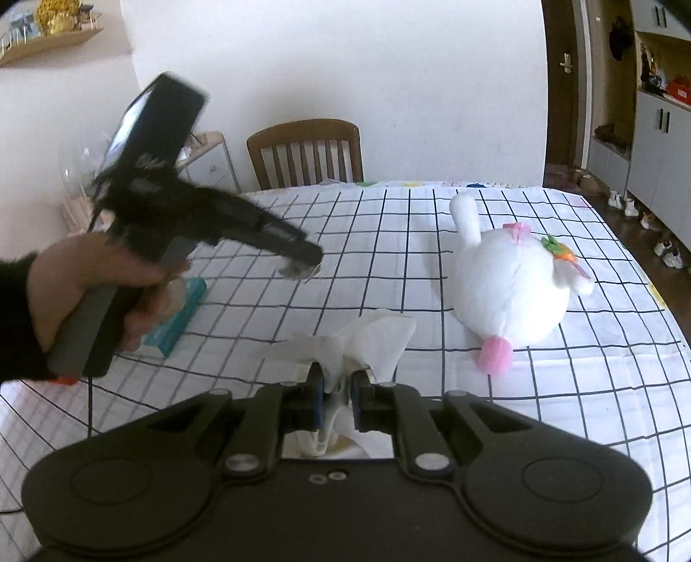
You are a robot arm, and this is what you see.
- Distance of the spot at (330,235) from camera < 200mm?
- No.
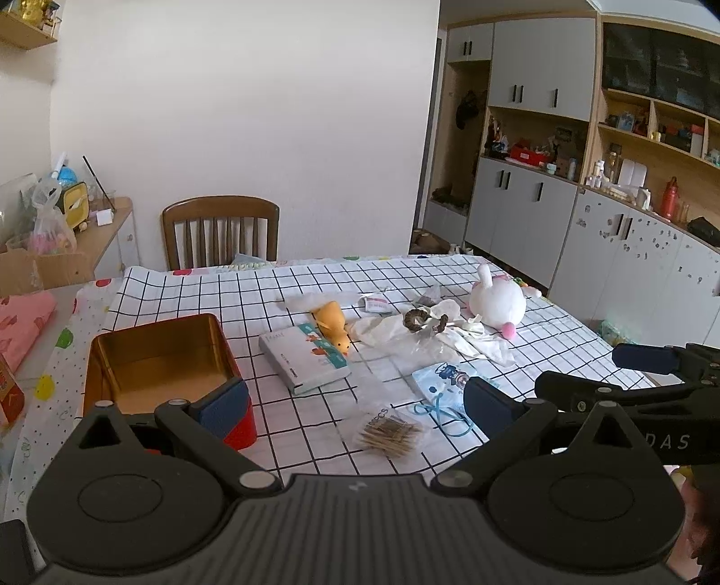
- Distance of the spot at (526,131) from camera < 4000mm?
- Yes.
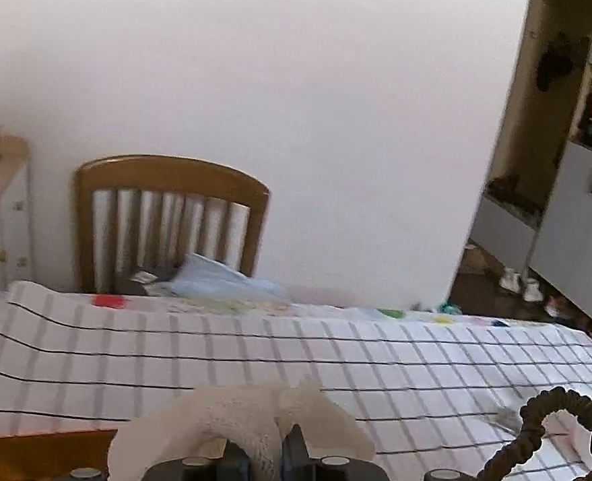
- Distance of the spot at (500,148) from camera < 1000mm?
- No.
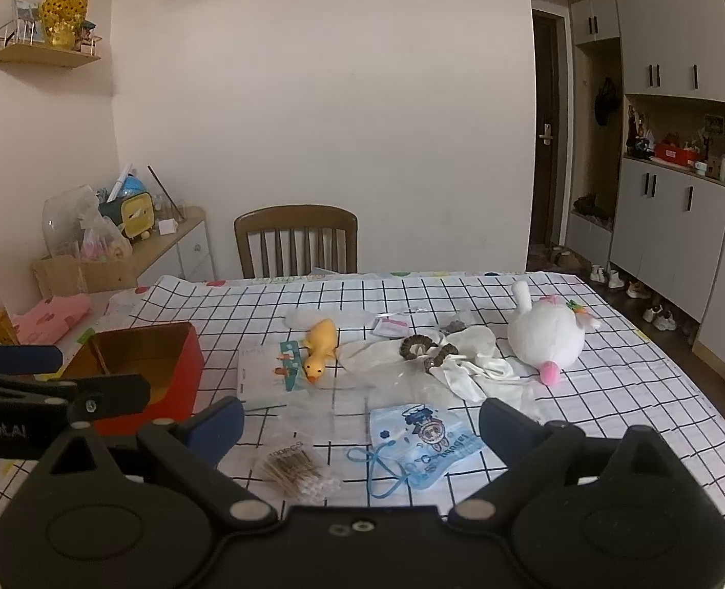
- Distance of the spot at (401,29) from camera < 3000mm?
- Yes.
